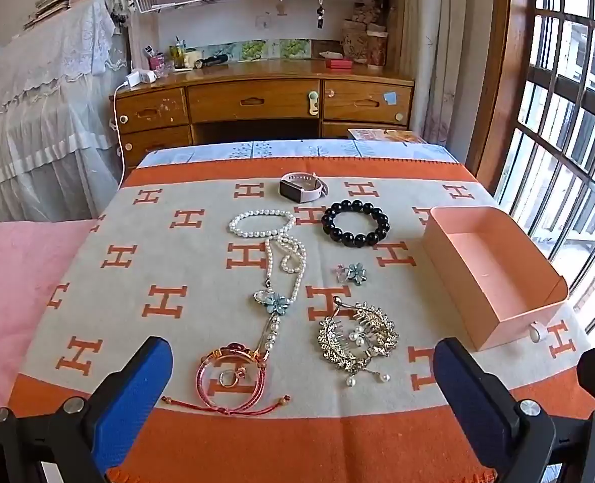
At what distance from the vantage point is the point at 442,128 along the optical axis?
3.384ft

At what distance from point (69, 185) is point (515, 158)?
1.760 metres

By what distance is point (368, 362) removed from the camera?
251 mm

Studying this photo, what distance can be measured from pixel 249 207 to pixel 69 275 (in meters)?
0.275

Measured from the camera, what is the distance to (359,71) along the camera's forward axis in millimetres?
1052

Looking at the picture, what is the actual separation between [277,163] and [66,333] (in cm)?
43.0

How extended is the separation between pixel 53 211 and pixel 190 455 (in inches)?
60.20

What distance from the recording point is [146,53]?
1149mm

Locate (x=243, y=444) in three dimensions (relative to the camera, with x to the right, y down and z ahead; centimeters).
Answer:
(-4.1, 15.3, 19.6)

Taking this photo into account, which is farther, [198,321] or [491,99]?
[491,99]

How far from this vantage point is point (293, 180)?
479mm

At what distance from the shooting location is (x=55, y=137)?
0.952 m

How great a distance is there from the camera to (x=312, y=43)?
1.331 m

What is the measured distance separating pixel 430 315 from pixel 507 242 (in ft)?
0.575

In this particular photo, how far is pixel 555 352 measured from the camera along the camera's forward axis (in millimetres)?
233

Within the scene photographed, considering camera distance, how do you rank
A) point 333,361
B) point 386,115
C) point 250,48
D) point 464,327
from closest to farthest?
point 333,361 < point 464,327 < point 386,115 < point 250,48

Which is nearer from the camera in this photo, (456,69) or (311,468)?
(311,468)

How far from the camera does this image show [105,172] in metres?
1.144

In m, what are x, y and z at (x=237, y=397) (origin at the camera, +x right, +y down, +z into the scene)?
(-0.049, 0.127, 0.228)

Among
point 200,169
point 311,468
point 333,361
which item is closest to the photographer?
point 311,468

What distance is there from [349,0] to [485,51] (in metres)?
0.810

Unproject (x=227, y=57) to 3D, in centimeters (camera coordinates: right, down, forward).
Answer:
(-35.5, -93.5, 134.4)

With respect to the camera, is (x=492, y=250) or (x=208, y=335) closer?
(x=208, y=335)
